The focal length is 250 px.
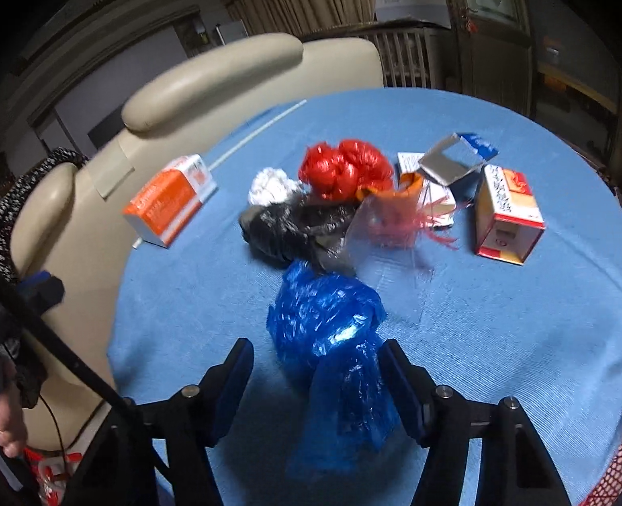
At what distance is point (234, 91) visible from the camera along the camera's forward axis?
1.751 ft

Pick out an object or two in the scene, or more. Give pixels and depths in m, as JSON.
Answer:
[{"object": "crumpled blue plastic bag", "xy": [331, 327], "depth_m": 0.122}, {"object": "round blue table", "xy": [511, 315], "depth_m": 0.134}]

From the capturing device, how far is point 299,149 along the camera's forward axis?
1.278 ft

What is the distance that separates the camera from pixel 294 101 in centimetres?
64.2

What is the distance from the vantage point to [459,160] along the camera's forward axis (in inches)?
7.66

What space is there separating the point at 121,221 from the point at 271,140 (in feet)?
1.42

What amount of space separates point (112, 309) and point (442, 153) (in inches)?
33.92

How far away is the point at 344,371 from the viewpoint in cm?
10.7

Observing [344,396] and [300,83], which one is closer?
[344,396]

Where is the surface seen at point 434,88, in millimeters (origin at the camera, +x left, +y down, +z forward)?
(-904, -1253, 1380)

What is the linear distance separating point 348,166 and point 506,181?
0.468ft

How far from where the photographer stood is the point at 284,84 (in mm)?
601

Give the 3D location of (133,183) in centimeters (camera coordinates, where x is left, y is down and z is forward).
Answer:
(44.2, -18.5, 48.7)

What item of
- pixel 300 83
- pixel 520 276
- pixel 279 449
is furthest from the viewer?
pixel 300 83

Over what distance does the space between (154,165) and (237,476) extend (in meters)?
0.64

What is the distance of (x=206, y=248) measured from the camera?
11.20 inches

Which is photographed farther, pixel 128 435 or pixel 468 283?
pixel 468 283

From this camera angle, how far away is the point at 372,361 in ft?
0.37
